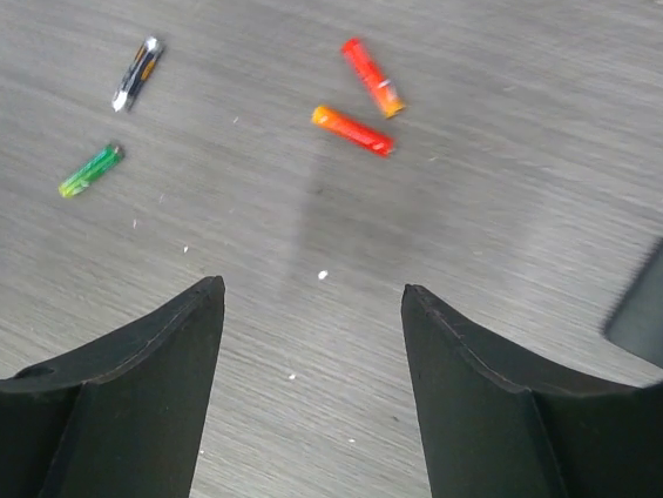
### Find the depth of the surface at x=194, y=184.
25.4 cm

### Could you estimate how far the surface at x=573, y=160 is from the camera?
22.3 cm

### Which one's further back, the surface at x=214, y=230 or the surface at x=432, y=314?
the surface at x=214, y=230

